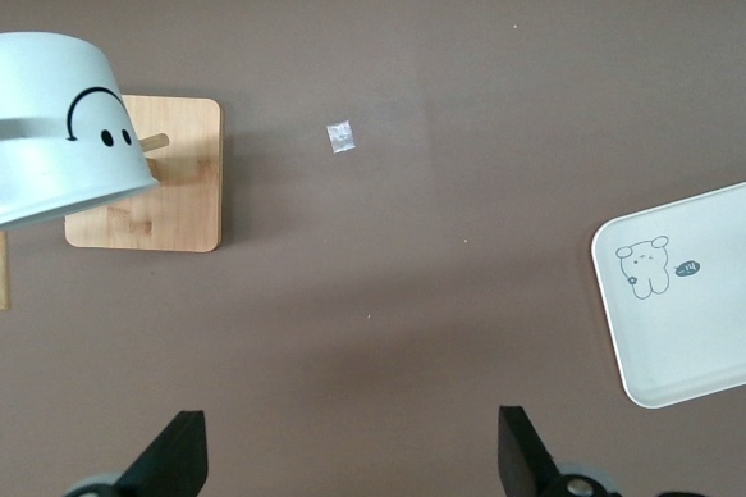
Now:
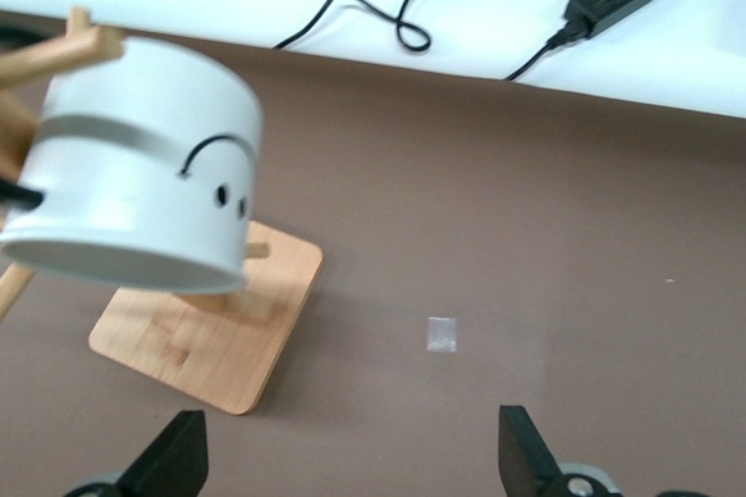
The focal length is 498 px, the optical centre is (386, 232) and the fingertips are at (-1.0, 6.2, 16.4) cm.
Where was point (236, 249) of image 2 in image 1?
[141, 165]
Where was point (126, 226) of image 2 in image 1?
[57, 192]
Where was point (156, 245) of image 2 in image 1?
[85, 195]
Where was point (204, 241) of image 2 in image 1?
[115, 175]
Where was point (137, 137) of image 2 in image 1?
[22, 127]
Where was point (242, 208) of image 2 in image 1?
[127, 136]
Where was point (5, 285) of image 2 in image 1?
out of view
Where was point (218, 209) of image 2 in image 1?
[110, 148]
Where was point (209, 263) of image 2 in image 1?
[127, 188]
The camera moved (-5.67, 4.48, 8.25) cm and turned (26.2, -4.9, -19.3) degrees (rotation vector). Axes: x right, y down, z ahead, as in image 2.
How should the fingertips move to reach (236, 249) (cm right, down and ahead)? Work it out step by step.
In image 1: (141, 165)
Lens distortion: small
Corrected for the turn = (141, 165) rotated by (-26.2, 4.9, 19.3) degrees = (187, 322)
Disparity in y = 322 - 249 = 73 px
Pixels from centre = 322 - 232 = 90 px
Depth = (focal length * move down - pixels from centre * move ahead) / disparity = (498 * 4.48 - 90 * 8.25) / 73 = (2231.04 - 742.5) / 73 = 1488.54 / 73 = 20.4 cm
Right of the camera = (x - centre x) * depth / focal length = (236 - 386) * 20.4 / 498 = -6.1 cm
Down from the camera = (y - centre y) * depth / focal length = (249 - 232) * 20.4 / 498 = 0.7 cm
From the fingertips = (right, down, depth) - fingertips = (-6.1, 0.7, 20.4) - (-1.0, 6.2, 16.4) = (-5.1, -5.5, 4.0) cm
Between the fingers? no
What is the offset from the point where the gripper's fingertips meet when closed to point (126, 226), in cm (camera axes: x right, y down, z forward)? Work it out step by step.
In image 1: (57, 192)
Lens distortion: small
Corrected for the turn = (57, 192) rotated by (-26.2, 4.9, 19.3) degrees = (102, 319)
Disparity in y = 319 - 226 = 93 px
Pixels from centre = 319 - 232 = 87 px
Depth = (focal length * move down - pixels from centre * move ahead) / disparity = (498 * 4.48 - 87 * 8.25) / 93 = (2231.04 - 717.75) / 93 = 1513.29 / 93 = 16.3 cm
Right of the camera = (x - centre x) * depth / focal length = (126 - 386) * 16.3 / 498 = -8.5 cm
Down from the camera = (y - centre y) * depth / focal length = (226 - 232) * 16.3 / 498 = -0.2 cm
From the fingertips = (right, down, depth) - fingertips = (-8.5, -0.2, 16.3) - (-1.0, 6.2, 16.4) = (-7.5, -6.4, -0.1) cm
Between the fingers? no
